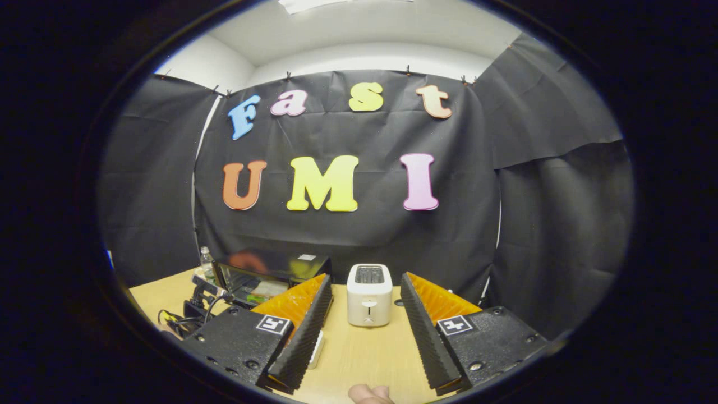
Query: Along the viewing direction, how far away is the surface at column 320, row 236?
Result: Its depth is about 83 cm.
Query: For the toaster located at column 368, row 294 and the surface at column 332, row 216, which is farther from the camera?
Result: That would be the surface at column 332, row 216.
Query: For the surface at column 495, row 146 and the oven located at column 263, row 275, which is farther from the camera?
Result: I'd go with the surface at column 495, row 146.
